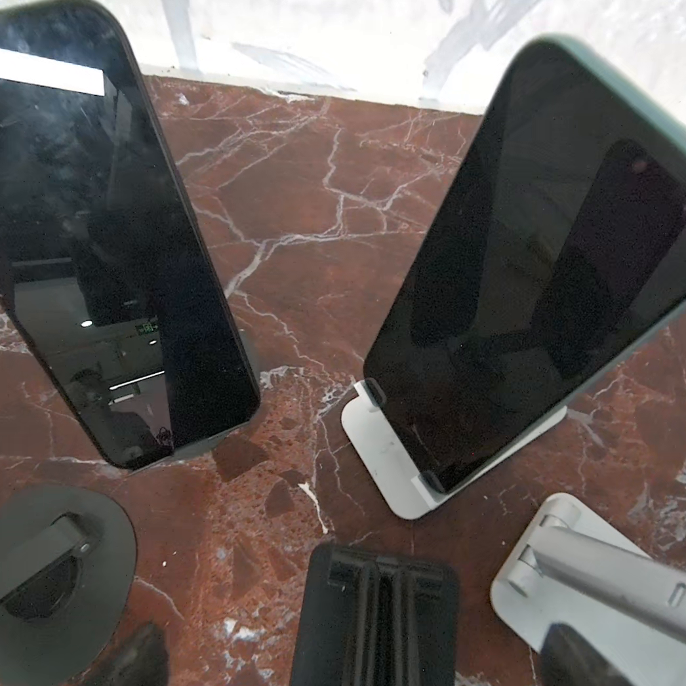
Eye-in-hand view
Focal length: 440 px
[request] If a spotlight crossed the photo starting at the right edge, would it light the phone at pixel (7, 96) before or after lighting the centre?
[reply] after
[request] Does dragging the phone leftward take it away from the middle of the image?
[reply] yes
